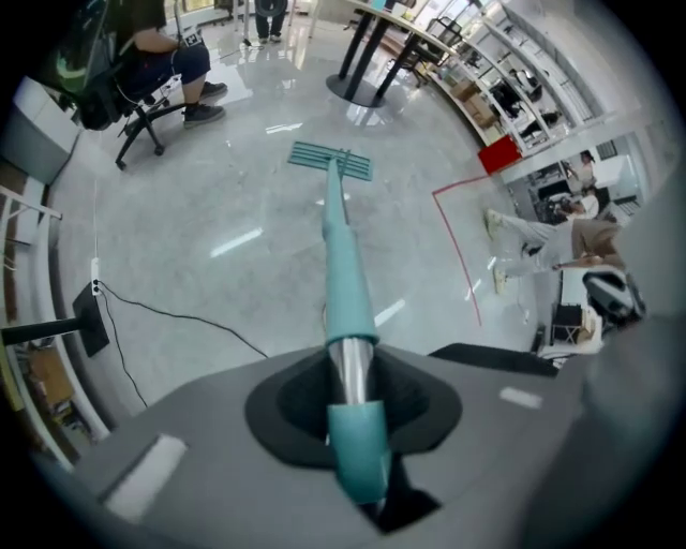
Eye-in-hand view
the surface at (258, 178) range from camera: 553 millimetres
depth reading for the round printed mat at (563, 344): round printed mat not found
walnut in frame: no
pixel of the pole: (346, 288)
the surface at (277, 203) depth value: 578 millimetres
